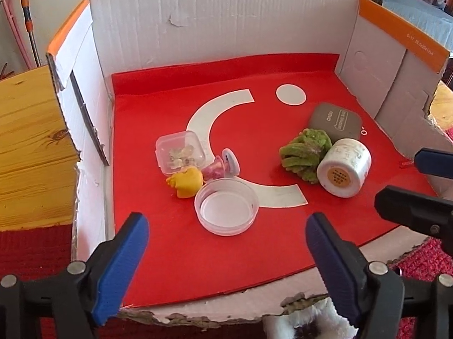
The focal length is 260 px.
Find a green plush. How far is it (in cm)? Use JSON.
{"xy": [302, 155], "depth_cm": 18.1}
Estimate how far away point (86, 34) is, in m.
0.166
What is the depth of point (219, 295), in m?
0.131
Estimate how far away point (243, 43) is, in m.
0.247
